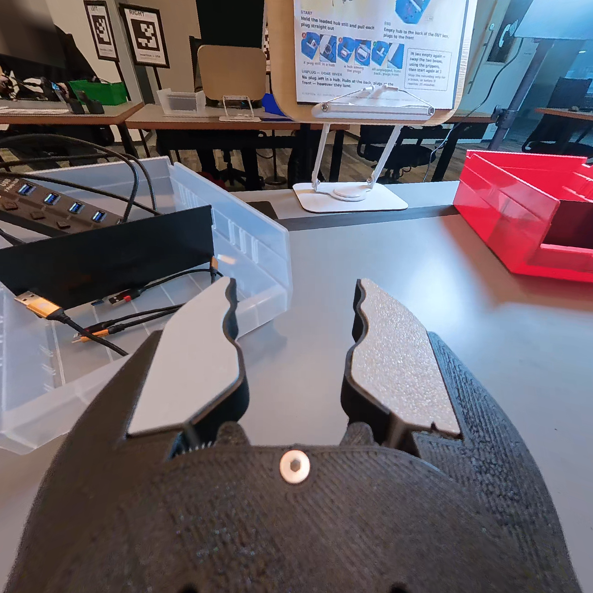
(1) What is the true 3D distance from the white stand at <349, 195> to the gold plug at <38, 304>? Report lengths in centimetres. Return JSON.
Solution: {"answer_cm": 51.0}
(2) What is the true 3D distance from the red-and-black plug at <120, 299> to the black divider at <106, 253>? Report lengths in centimetres. Return JSON.
Solution: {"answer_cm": 5.1}
(3) What is the true 3D distance from the black USB hub at <54, 205> to the grey table at <401, 288>? Report lengths in centimetres. Return JSON.
Solution: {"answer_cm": 40.9}
(4) What is the true 3D distance from the spot at <344, 281> to the spot at <89, 399>? Report lengths in centimetres. Return JSON.
Solution: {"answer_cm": 27.0}
(5) What is the true 3D distance from the spot at <578, 435> to the spot at <338, 95>? Report lengths in centimetres. Return JSON.
Solution: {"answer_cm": 49.7}
(6) What is the true 3D distance from the spot at <235, 217> to the spot at <48, 100>? Report lengths in centimetres. Return JSON.
Solution: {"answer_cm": 216.9}
